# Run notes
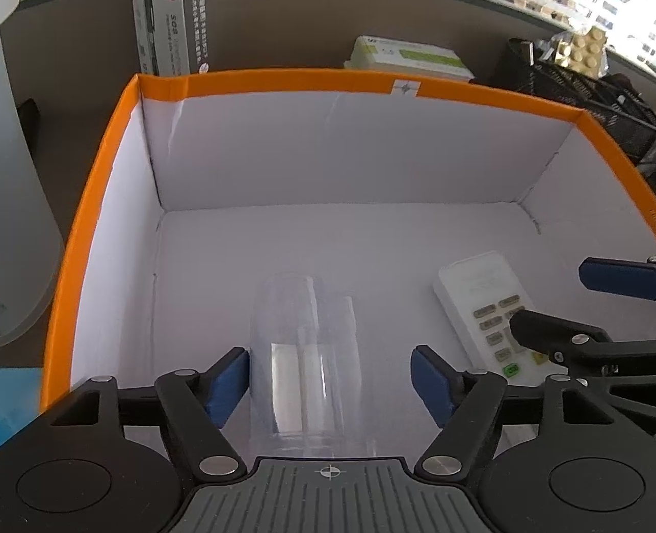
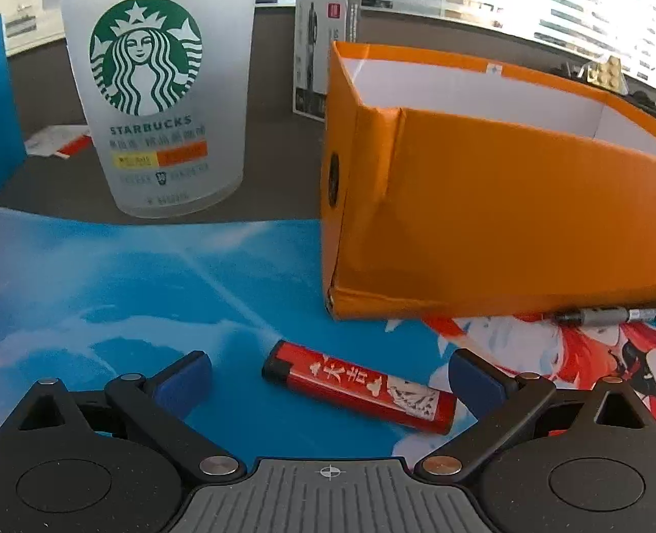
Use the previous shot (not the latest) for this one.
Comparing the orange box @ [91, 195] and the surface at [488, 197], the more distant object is the surface at [488, 197].
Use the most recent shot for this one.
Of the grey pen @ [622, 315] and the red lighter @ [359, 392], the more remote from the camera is the grey pen.
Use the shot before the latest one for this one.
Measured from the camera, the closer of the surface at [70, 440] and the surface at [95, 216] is the surface at [70, 440].
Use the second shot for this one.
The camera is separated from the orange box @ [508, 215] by 14.3 cm.
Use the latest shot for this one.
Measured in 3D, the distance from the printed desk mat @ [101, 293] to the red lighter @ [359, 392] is 15.1 cm.
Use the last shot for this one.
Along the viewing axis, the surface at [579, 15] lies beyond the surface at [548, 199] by 20.6 cm.
